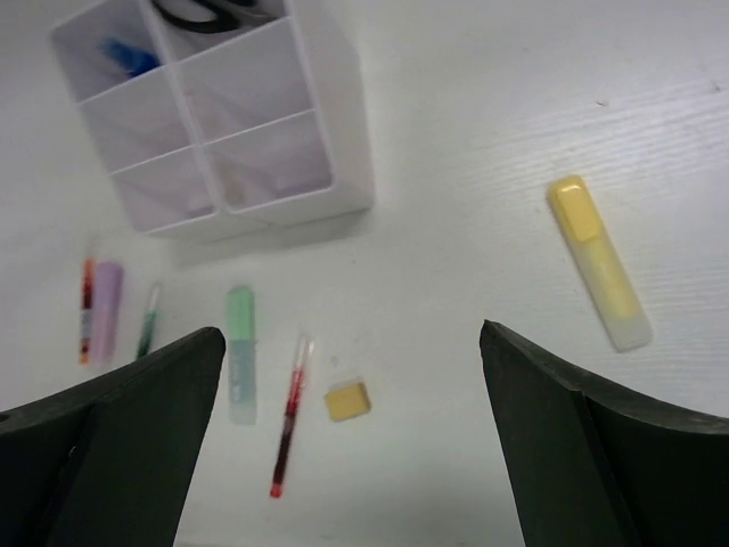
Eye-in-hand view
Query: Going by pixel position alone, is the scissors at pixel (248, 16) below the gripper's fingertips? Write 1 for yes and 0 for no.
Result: 0.
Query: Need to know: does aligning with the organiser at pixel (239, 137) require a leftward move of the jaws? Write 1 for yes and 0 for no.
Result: 1
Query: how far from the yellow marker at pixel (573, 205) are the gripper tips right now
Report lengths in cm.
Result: I'd put it at 21.3 cm.
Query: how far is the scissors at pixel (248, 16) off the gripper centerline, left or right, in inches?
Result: 3.0 in to the left.
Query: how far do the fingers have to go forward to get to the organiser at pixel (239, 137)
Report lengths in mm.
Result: About 192 mm.
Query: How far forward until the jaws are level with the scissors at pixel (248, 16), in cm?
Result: The scissors at pixel (248, 16): 25.7 cm.
